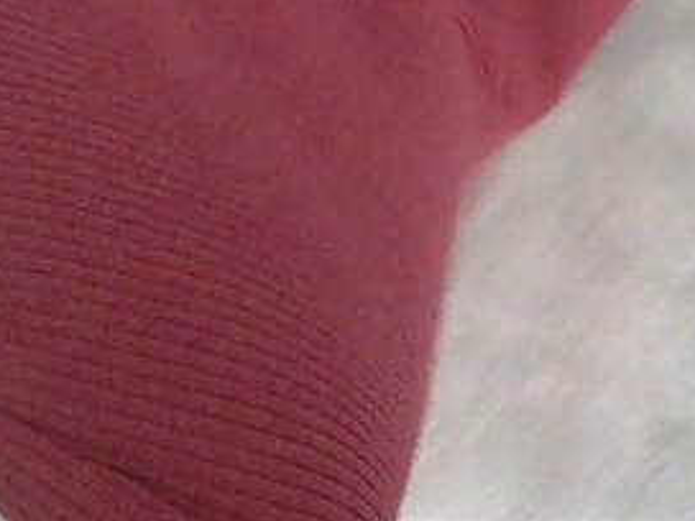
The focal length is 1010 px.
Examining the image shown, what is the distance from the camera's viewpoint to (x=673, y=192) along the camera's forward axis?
0.733ft

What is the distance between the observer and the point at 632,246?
22.3 cm

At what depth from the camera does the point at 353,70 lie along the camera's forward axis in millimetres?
182

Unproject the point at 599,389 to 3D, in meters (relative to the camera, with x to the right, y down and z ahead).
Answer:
(0.056, 0.029, 0.227)

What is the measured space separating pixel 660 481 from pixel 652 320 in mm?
39

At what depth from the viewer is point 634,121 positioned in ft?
0.72

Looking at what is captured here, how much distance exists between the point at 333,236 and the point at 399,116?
0.104 ft

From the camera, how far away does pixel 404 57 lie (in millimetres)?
188

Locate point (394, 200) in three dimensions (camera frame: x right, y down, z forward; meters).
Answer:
(0.008, -0.010, 0.175)

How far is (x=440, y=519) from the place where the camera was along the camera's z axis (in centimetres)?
22.4

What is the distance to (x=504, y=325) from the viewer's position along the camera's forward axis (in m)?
0.22

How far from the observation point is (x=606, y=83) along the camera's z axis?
0.22 meters

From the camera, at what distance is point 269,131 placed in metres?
0.17

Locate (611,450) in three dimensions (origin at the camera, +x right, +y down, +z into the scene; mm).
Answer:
(60, 44, 229)

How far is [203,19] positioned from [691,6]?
0.11 metres
